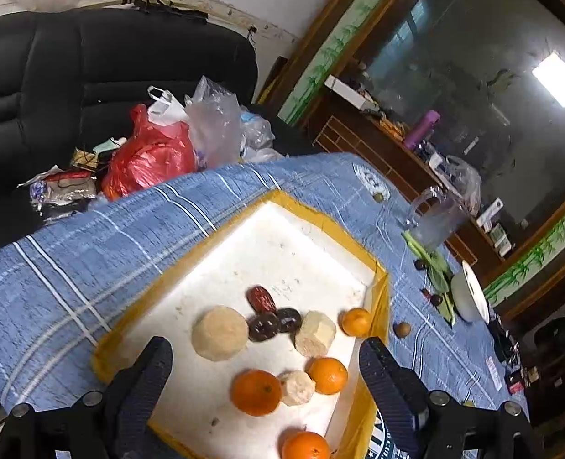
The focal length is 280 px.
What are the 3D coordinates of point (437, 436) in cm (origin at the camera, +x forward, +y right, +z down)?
(5.0, 4.2, 5.2)

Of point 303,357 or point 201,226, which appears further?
point 201,226

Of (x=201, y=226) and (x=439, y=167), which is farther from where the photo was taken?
(x=439, y=167)

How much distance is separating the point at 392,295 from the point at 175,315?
305 millimetres

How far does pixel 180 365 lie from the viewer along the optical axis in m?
0.174

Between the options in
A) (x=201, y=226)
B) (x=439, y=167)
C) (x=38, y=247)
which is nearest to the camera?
(x=38, y=247)

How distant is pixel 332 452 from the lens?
0.165 metres

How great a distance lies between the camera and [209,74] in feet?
3.206

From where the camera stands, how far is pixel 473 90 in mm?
998

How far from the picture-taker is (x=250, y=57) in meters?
1.112

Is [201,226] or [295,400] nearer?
[295,400]

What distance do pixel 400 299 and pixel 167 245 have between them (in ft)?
1.072

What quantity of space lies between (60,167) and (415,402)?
33.47 inches

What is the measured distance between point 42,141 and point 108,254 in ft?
2.117

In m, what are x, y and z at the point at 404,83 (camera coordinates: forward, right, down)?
(1.214, 0.630, -0.772)

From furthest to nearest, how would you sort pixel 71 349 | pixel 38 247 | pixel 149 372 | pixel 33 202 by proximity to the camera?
pixel 33 202 > pixel 38 247 > pixel 71 349 > pixel 149 372

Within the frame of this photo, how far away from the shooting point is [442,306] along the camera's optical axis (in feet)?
1.547

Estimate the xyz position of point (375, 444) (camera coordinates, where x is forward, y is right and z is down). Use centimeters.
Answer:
(20.5, 9.7, 20.7)

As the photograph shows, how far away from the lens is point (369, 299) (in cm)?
33.6

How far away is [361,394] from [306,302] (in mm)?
115

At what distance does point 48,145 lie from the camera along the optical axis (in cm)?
53.1

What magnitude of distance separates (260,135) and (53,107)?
73.0cm

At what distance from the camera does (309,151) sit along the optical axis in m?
1.235
